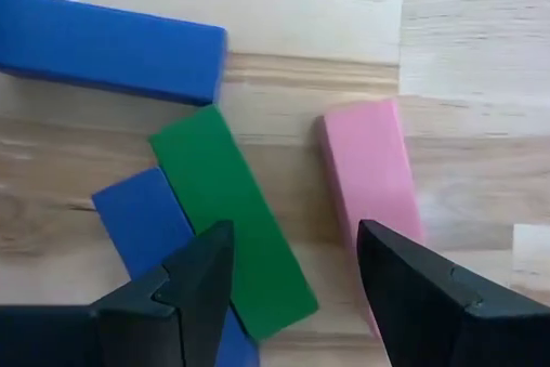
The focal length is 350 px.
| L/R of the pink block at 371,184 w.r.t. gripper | Right. |
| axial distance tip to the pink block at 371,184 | 1 centimeter. |
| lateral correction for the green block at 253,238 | Left. |
